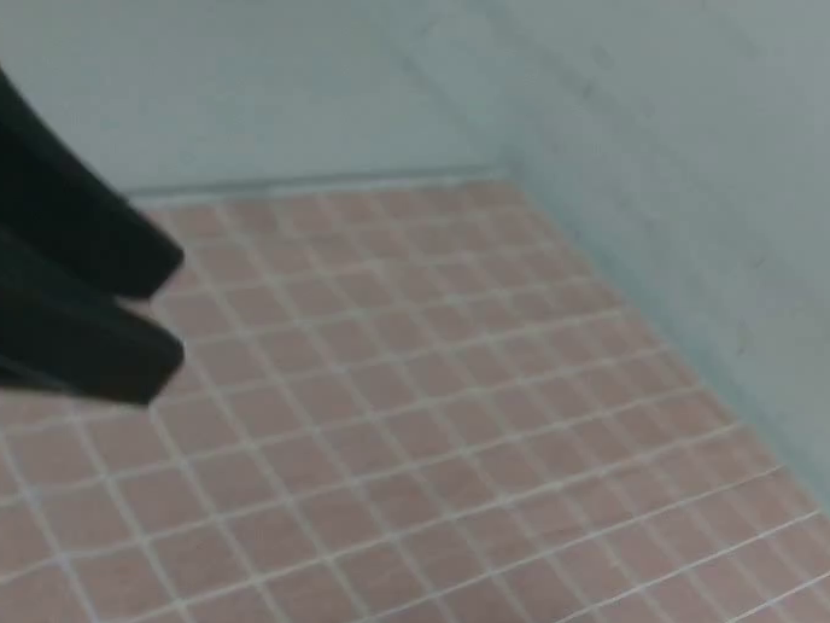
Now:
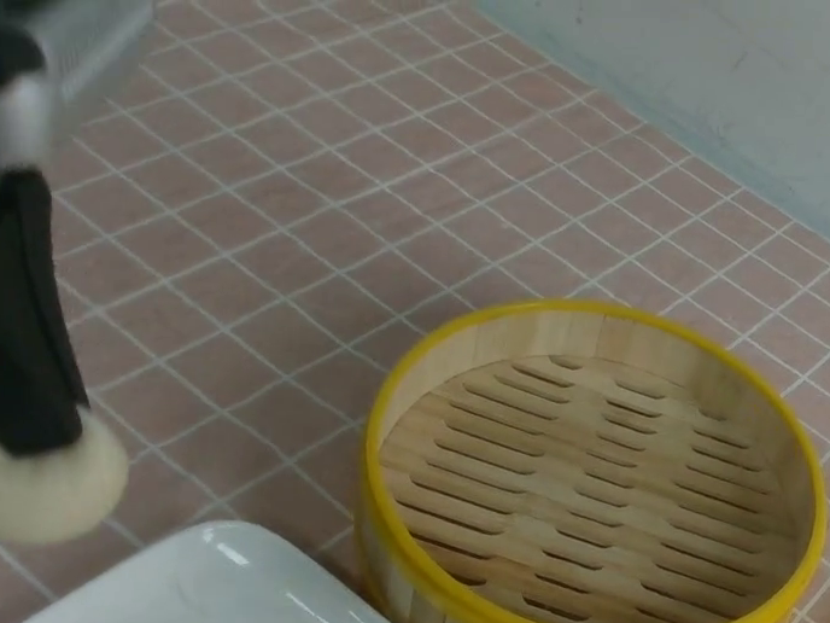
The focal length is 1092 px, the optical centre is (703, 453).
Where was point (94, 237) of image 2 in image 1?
[202, 520]
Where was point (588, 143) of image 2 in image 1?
[716, 481]
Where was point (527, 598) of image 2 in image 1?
out of view
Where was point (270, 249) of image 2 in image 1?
[370, 558]
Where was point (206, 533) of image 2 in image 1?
out of view
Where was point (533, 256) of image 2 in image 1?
[633, 605]
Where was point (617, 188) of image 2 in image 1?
[735, 537]
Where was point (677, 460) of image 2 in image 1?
out of view
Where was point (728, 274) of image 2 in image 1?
out of view
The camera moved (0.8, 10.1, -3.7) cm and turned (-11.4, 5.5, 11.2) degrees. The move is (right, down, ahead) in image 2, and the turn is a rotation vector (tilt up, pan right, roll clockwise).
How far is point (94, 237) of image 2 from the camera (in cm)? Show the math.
In image 1: (202, 520)
Lens distortion: small
With the camera's turn undone = (202, 520) rotated by (11.4, -5.5, -11.2) degrees = (73, 413)
Parallax in y = 413 - 237 = 176 px
Pixels from centre = 413 - 453 = -40 px
Depth = (focal length · move down - pixels from centre · move ahead) / parallax = (1092 · 10.1 - (-40) · (-3.7)) / 176 = (11029.2 - 148) / 176 = 10881.2 / 176 = 61.8 cm
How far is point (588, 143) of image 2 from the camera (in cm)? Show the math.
In image 1: (716, 481)
Lens distortion: small
With the camera's turn undone = (716, 481) rotated by (11.4, -5.5, -11.2) degrees = (594, 270)
Parallax in y = 270 - 143 = 127 px
Pixels from centre = 270 - 453 = -183 px
Depth = (focal length · move down - pixels from centre · move ahead) / parallax = (1092 · 10.1 - (-183) · (-3.7)) / 127 = (11029.2 - 677.1) / 127 = 10352.1 / 127 = 81.5 cm
